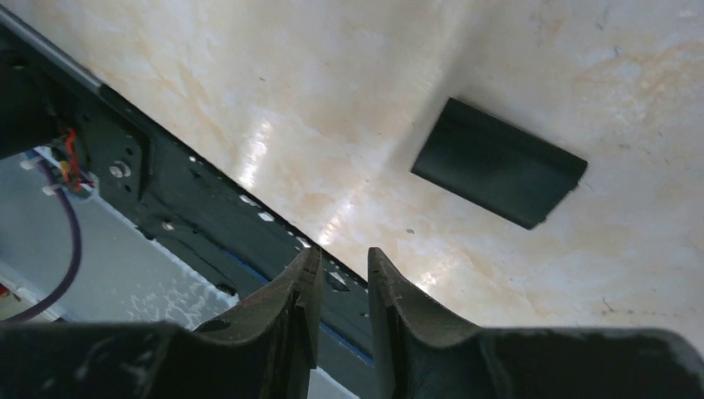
Question: Estimate depth: pixel 61,120.
Options: 263 mm | 187 mm
Answer: 263 mm

Question: Estimate the camera's range to pixel 523,187.
Options: 151 mm | 19 mm | 75 mm | 37 mm
Answer: 151 mm

Question: Camera-wise, pixel 273,71 or pixel 232,116, which is closer?
Options: pixel 273,71 | pixel 232,116
Answer: pixel 273,71

